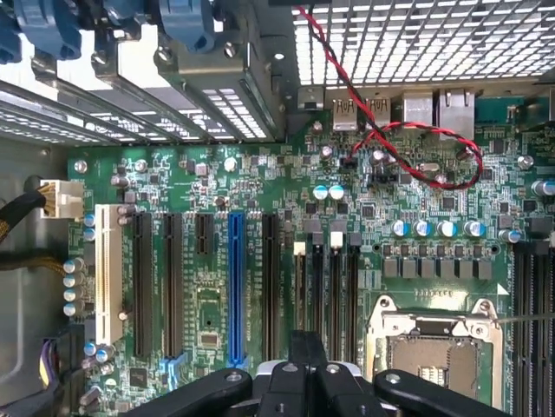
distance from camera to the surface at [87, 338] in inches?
about 8.7 in
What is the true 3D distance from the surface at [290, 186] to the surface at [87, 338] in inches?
about 6.5 in
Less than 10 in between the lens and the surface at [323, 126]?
yes
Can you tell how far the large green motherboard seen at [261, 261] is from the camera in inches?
about 8.3 in
